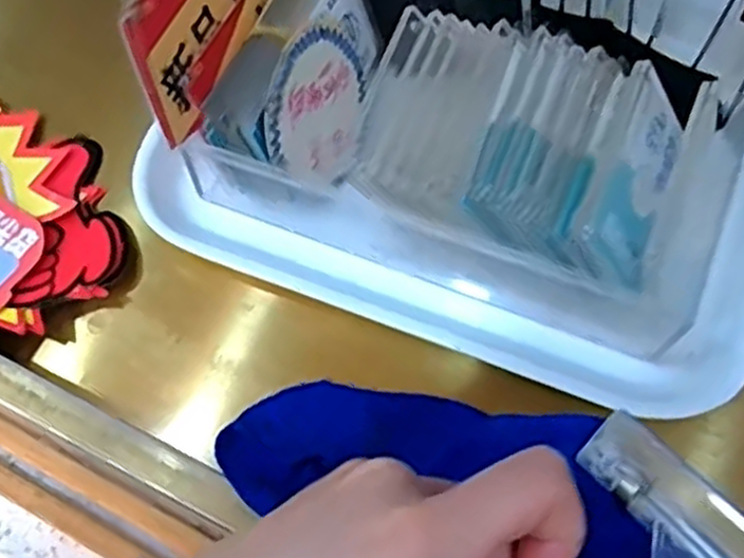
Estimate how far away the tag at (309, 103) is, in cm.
35.7
